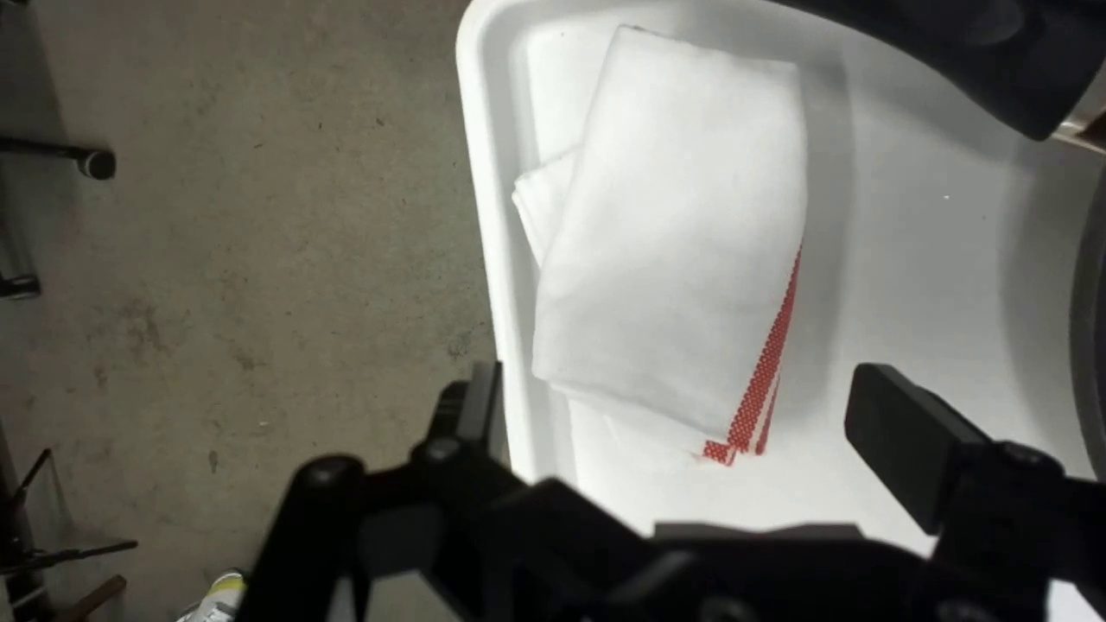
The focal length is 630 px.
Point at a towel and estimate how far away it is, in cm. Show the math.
Location: (677, 232)
Edge pixels: (619, 422), (693, 45)
Size in the image = √((693 − 619)² + (422 − 45)²) = 384 px
Real size ≈ 14.1 cm
Depth = focal length × real size ÷ size in the image = 630 × 14.1 ÷ 384 = 23.1 cm
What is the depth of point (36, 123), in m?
1.419
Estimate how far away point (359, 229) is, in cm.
120.7
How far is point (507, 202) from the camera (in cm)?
29.2
